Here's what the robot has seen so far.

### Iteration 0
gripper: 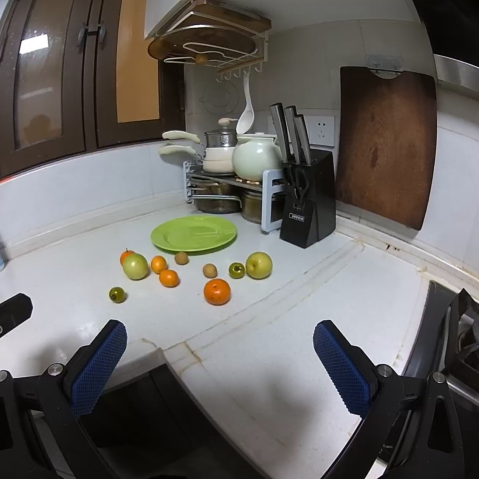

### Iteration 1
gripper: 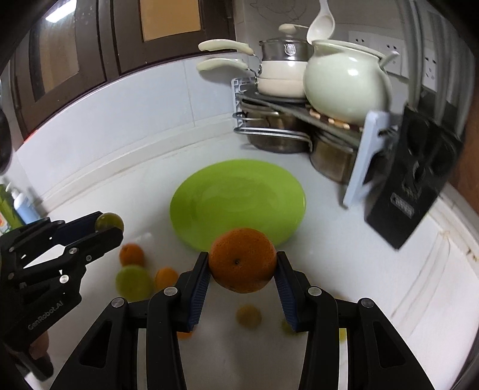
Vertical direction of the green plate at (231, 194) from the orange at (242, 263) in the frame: up
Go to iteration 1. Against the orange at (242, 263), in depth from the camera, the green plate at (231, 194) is farther.
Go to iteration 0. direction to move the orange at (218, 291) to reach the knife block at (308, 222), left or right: right
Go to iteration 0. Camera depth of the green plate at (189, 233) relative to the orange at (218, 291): farther.
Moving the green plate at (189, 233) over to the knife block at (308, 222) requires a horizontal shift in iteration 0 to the right.
